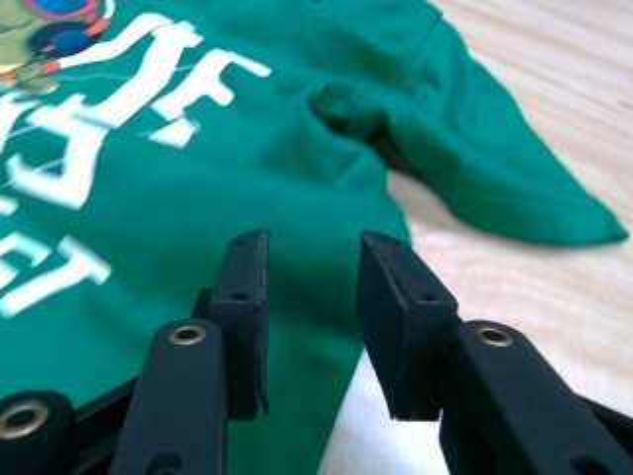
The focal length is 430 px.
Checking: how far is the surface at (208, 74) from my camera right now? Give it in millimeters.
Somewhere near 184 millimeters.

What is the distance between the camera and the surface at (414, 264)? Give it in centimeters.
Somewhere near 8.9 centimeters.

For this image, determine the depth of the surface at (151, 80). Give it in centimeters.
Approximately 17.7 centimeters.

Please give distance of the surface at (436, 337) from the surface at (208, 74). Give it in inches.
6.1 inches

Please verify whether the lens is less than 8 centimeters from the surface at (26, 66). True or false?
false

